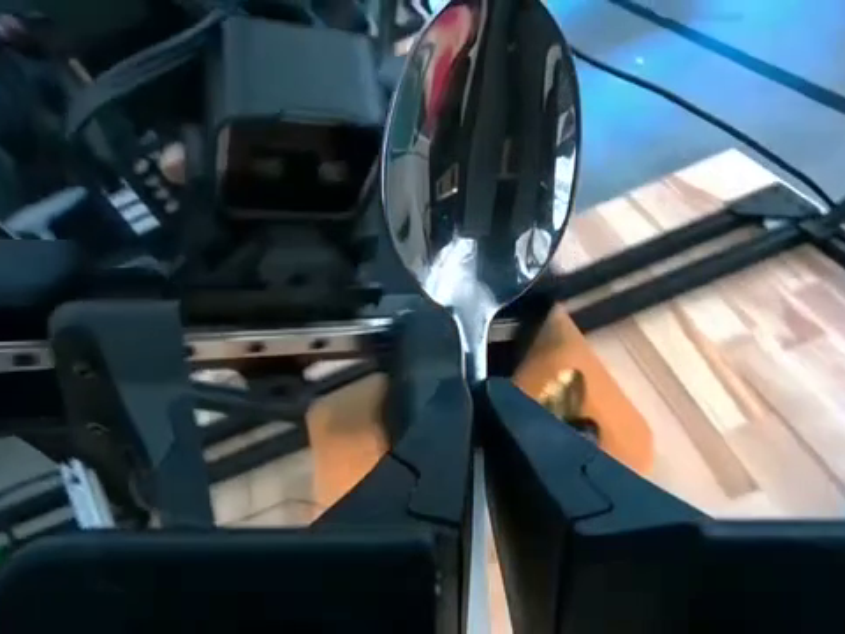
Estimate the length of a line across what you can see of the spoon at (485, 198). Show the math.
Physical size ≈ 3.7 cm
Edge pixels: (383, 191), (571, 204)
Size in the image = √((571 − 383)² + (204 − 191)²) = 188 px
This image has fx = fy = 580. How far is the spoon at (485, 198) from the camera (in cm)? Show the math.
Distance from the camera = focal length × physical size ÷ size in the image = 580 × 3.7 ÷ 188 = 11.4 cm
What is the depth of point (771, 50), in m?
2.52
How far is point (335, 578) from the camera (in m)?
0.04
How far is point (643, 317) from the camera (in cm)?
56.3
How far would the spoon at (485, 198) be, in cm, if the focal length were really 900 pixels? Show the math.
Distance from the camera = focal length × physical size ÷ size in the image = 900 × 3.7 ÷ 188 = 17.7 cm
